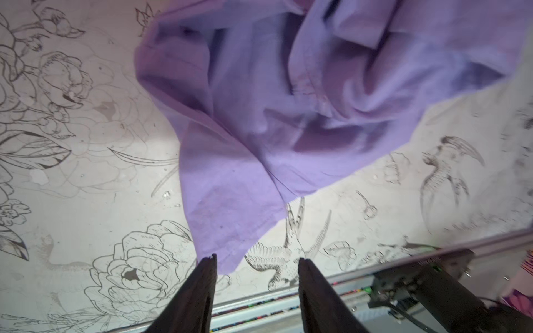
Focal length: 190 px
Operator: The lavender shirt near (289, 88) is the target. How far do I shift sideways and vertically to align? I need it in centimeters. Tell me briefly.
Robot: Needs 2.5 cm right and 7.0 cm up to point at the lavender shirt near (289, 88).
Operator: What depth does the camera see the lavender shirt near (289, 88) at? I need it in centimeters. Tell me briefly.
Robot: The lavender shirt near (289, 88) sits about 15.1 cm away.
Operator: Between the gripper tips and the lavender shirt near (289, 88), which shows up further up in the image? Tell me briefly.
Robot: The lavender shirt near (289, 88) is further up in the image.
